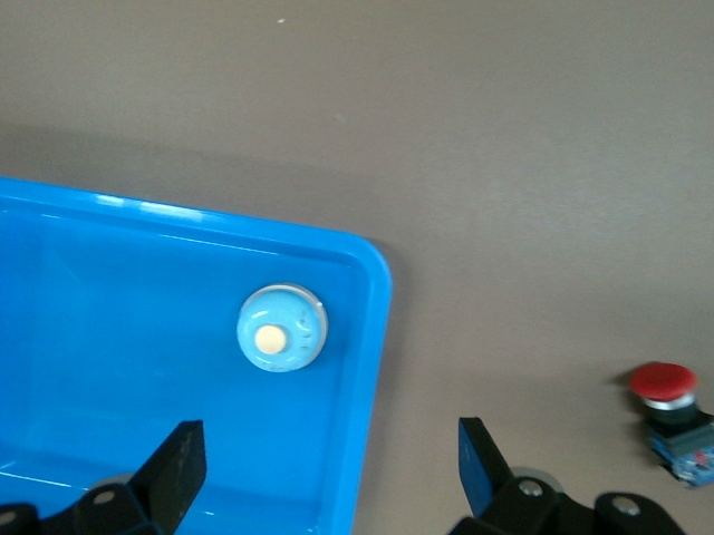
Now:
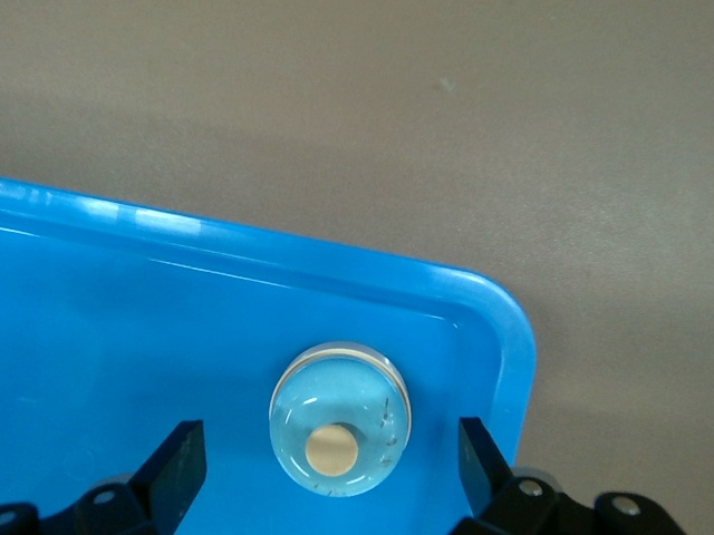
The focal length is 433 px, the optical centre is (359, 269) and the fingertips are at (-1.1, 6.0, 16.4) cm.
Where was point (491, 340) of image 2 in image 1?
[366, 276]
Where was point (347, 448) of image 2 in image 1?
[279, 337]
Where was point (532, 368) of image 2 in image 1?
[389, 292]
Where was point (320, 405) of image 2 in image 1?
[264, 316]
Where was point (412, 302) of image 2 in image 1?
[321, 255]
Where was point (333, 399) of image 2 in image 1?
[271, 312]
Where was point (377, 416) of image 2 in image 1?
[297, 320]
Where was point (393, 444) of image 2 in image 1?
[308, 337]
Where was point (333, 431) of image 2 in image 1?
[271, 329]
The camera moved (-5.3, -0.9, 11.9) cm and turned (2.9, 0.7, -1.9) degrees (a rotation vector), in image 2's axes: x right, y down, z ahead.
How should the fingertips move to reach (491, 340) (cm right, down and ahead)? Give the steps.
Match in image 1: (366, 276)
Lens distortion: small
Without the rotation = (366, 276) rotated by (-2.9, -0.7, 1.9) degrees = (360, 298)
Parallax in x = 360 - 491 = -131 px
Pixels from centre = 360 - 359 = 1 px
Depth = (focal length × move right - pixels from centre × move ahead) / parallax = (433 × (-5.3) - 1 × 11.9) / (-131) = (-2294.9 - 11.9) / (-131) = -2306.8 / (-131) = 17.6 cm
Right of the camera = (x - centre x) × depth / focal length = (491 - 359) × 17.6 / 433 = 5.4 cm
Down from the camera = (y - centre y) × depth / focal length = (340 - 269) × 17.6 / 433 = 2.9 cm
Offset = (right, down, depth) - fingertips = (5.4, 2.9, 17.6) - (-1.1, 6.0, 16.4) = (6.5, -3.1, 1.2) cm
Would closing now pinch that exact spot? no
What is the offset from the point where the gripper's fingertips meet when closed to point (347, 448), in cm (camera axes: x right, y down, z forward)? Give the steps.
Match in image 1: (279, 337)
Lens distortion: small
Without the rotation = (279, 337) rotated by (-2.9, -0.7, 1.9) degrees = (270, 357)
Parallax in y = 357 - 448 = -91 px
Pixels from centre = 357 - 269 = 88 px
Depth = (focal length × move down - pixels from centre × move ahead) / parallax = (433 × (-0.9) - 88 × 11.9) / (-91) = (-389.7 - 1047.2) / (-91) = -1436.9 / (-91) = 15.8 cm
Right of the camera = (x - centre x) × depth / focal length = (347 - 359) × 15.8 / 433 = -0.4 cm
Down from the camera = (y - centre y) × depth / focal length = (448 - 269) × 15.8 / 433 = 6.5 cm
Offset = (right, down, depth) - fingertips = (-0.4, 6.5, 15.8) - (-1.1, 6.0, 16.4) = (0.7, 0.5, -0.6) cm
Would closing now pinch that exact spot? yes
